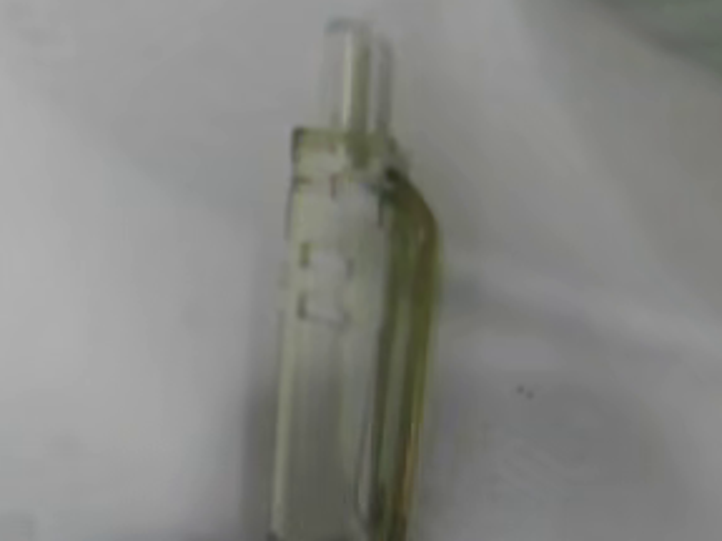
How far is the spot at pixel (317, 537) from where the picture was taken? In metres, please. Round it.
Estimated at 0.12 metres.
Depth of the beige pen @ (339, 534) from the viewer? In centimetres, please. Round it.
Somewhere near 13 centimetres.
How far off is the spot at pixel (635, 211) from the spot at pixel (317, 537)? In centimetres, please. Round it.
Approximately 5 centimetres.
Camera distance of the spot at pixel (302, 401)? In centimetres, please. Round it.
Close to 12 centimetres.
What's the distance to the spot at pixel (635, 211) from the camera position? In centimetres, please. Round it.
The camera is 13 centimetres from the spot at pixel (635, 211).
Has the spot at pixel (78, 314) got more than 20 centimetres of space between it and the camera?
No.
